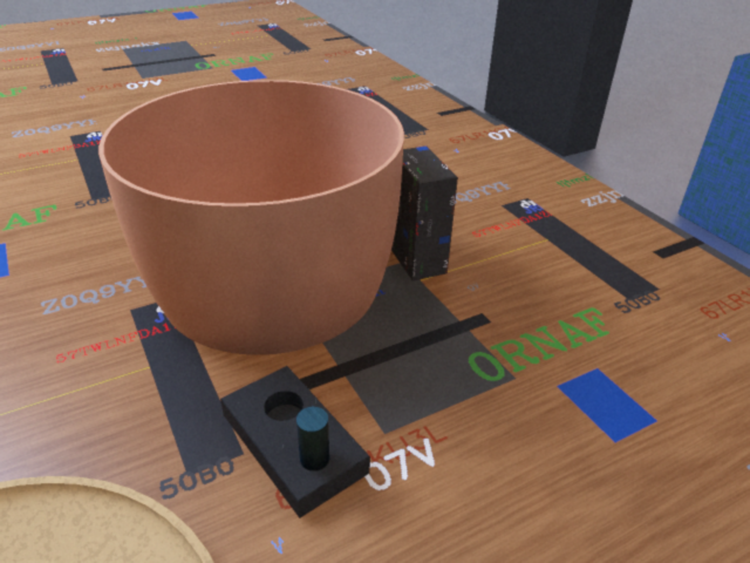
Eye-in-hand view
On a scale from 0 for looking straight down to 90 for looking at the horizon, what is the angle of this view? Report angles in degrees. 53°
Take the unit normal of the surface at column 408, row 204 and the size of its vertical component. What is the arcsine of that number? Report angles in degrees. 0°
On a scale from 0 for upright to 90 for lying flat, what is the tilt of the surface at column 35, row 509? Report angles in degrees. 70°
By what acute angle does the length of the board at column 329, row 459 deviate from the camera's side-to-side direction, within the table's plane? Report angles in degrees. 52°
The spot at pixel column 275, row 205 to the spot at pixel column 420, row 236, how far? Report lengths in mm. 147 millimeters
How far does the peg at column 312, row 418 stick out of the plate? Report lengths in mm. 31 millimeters
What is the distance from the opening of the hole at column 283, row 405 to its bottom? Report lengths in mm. 12 millimeters
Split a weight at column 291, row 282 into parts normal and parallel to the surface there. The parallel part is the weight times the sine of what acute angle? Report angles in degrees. 85°
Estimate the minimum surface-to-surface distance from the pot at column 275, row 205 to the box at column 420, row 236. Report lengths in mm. 7 millimeters
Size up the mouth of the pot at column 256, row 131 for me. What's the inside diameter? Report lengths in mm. 181 millimeters
